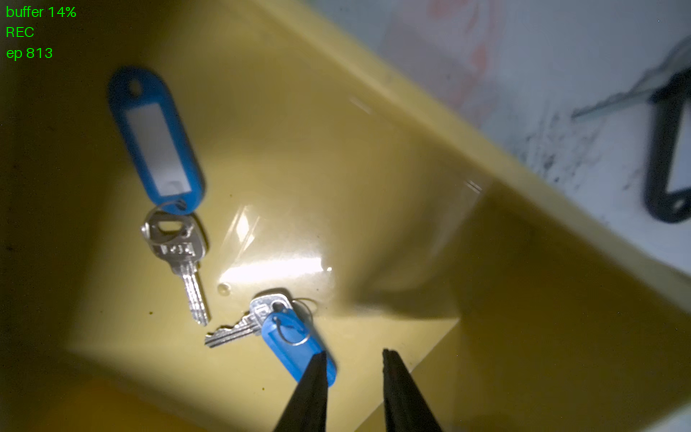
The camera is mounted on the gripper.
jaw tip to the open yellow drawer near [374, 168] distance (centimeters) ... 7.1
